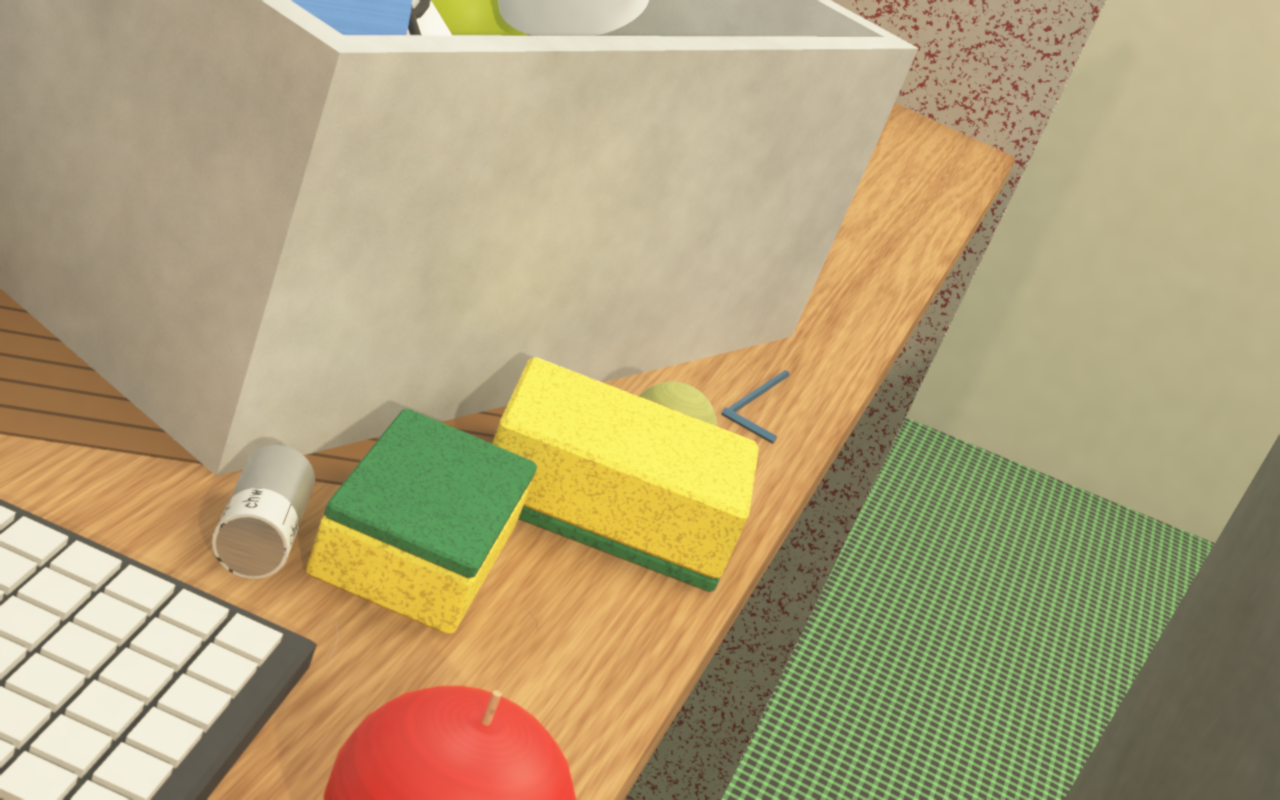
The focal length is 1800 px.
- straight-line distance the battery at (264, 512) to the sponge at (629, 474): 152 mm
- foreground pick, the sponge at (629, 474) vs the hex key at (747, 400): the sponge
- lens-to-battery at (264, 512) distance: 611 mm
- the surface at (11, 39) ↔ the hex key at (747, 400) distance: 375 mm
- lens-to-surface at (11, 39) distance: 700 mm
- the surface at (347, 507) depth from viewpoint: 621 mm
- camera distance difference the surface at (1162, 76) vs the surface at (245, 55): 2454 mm
